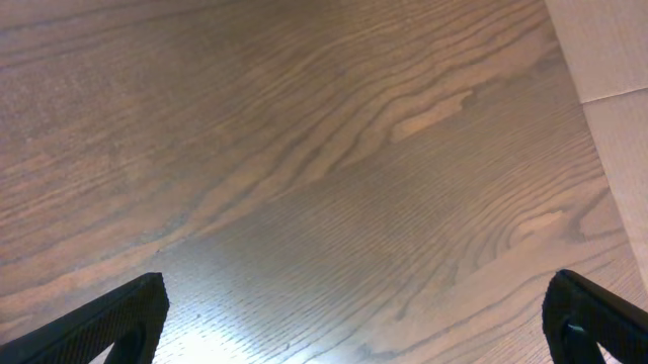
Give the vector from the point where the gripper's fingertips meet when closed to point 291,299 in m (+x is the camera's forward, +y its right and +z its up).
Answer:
(0.234, -0.030, -0.085)

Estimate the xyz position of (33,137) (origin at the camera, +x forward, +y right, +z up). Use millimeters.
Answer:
(271, -239, 36)

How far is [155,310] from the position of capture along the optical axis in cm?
9.1

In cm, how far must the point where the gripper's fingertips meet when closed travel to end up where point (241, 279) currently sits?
24.2

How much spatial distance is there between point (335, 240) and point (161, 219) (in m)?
0.168

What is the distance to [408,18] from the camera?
0.365 metres

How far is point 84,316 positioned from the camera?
0.221ft

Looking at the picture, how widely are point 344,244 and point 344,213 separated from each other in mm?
32

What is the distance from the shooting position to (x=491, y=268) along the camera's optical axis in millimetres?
394

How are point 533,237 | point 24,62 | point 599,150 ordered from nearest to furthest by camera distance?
point 24,62
point 533,237
point 599,150

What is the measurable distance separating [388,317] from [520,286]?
0.601 ft

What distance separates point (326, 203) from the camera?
339 millimetres

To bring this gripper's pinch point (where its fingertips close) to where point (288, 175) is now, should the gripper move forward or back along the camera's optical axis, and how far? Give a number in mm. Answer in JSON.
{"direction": "forward", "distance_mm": 234}

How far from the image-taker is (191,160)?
0.305 metres

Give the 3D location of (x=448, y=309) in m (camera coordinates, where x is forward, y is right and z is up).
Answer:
(0.377, 0.147, -0.150)

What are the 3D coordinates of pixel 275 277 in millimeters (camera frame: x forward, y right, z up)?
(325, -44, -96)

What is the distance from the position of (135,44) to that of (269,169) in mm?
164

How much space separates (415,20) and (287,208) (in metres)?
0.254

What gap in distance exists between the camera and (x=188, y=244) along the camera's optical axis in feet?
0.996

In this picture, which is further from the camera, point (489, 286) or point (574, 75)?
point (574, 75)

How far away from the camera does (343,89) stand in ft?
1.130

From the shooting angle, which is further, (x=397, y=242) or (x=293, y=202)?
(x=397, y=242)

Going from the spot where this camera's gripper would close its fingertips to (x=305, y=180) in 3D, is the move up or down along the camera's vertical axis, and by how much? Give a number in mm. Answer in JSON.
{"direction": "up", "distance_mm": 35}

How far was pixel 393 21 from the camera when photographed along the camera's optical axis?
0.360m

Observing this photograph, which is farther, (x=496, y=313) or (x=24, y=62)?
(x=496, y=313)

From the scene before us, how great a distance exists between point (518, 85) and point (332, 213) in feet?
0.943

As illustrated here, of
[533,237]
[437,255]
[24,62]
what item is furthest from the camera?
[533,237]
